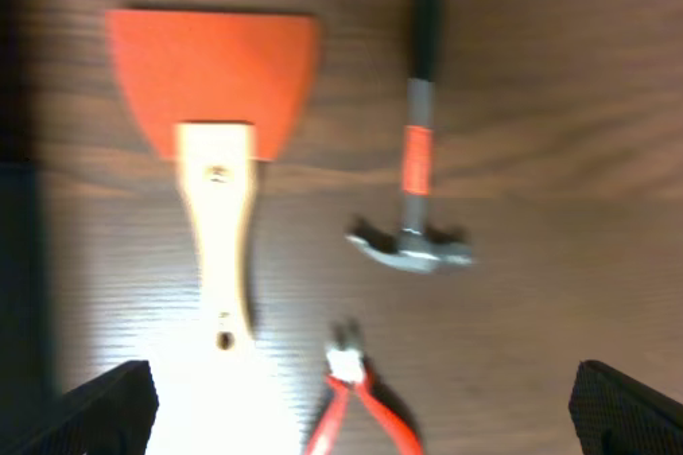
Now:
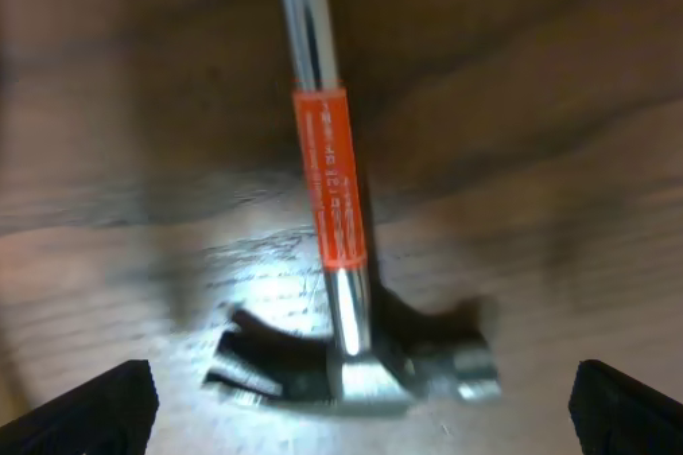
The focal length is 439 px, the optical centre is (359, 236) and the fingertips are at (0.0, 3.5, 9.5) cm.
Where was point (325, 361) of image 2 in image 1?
[393, 244]
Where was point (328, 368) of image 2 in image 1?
[397, 243]
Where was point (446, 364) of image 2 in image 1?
[451, 249]
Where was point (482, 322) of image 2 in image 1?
[466, 238]
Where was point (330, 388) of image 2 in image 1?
[396, 248]
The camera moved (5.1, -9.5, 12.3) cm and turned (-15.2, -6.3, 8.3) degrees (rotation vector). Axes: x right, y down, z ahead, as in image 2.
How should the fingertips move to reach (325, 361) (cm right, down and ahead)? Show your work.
In image 1: (393, 244)
Lens distortion: small
With the camera's turn undone = (393, 244) rotated by (15.2, 6.3, -8.3) degrees = (436, 116)
Parallax in y = 116 − 361 = -245 px
Pixels from centre = 116 − 236 = -120 px
Depth = (focal length × move down − pixels from centre × move ahead) ÷ parallax = (439 × (-9.5) − (-120) × 12.3) ÷ (-245) = (-4170.5 − (-1476)) ÷ (-245) = -2694.5 ÷ (-245) = 11.0 cm
Right of the camera = (x − centre x) × depth ÷ focal length = (325 − 359) × 11.0 ÷ 439 = -0.9 cm
Down from the camera = (y − centre y) × depth ÷ focal length = (361 − 236) × 11.0 ÷ 439 = 3.1 cm
From the fingertips = (right, down, depth) − fingertips = (-0.9, 3.1, 11.0) − (0.0, 3.5, 9.5) = (-0.9, -0.4, 1.5) cm
Between the fingers? no
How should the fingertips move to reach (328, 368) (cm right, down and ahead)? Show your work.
In image 1: (397, 243)
Lens distortion: small
With the camera's turn undone = (397, 243) rotated by (15.2, 6.3, -8.3) degrees = (440, 114)
Parallax in y = 114 − 368 = -254 px
Pixels from centre = 114 − 236 = -122 px
Depth = (focal length × move down − pixels from centre × move ahead) ÷ parallax = (439 × (-9.5) − (-122) × 12.3) ÷ (-254) = (-4170.5 − (-1500.6)) ÷ (-254) = -2669.9 ÷ (-254) = 10.5 cm
Right of the camera = (x − centre x) × depth ÷ focal length = (328 − 359) × 10.5 ÷ 439 = -0.7 cm
Down from the camera = (y − centre y) × depth ÷ focal length = (368 − 236) × 10.5 ÷ 439 = 3.2 cm
From the fingertips = (right, down, depth) − fingertips = (-0.7, 3.2, 10.5) − (0.0, 3.5, 9.5) = (-0.7, -0.3, 1.0) cm
Between the fingers? maybe
